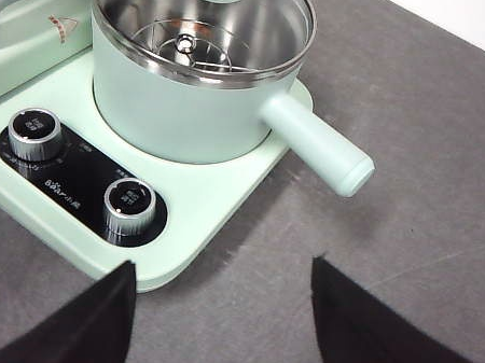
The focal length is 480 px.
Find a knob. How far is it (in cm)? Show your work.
Location: (36, 136)
Edges: (32, 109), (39, 160)
Apparent size = √((39 - 32)² + (160 - 109)²) = 51 px
True size ≈ 3.6 cm
Distance from the camera = focal length · true size / apparent size = 480 · 3.6 / 51 = 33.9 cm
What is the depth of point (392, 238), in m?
0.434
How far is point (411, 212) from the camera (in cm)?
45.7
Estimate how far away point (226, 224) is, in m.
0.406
